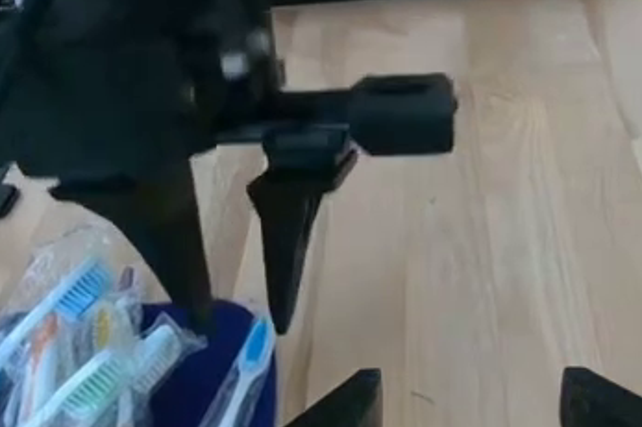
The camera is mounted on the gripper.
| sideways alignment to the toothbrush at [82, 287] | Left 15.8 centimetres |
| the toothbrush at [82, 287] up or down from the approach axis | Down |
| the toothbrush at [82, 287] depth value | 26.5 centimetres |
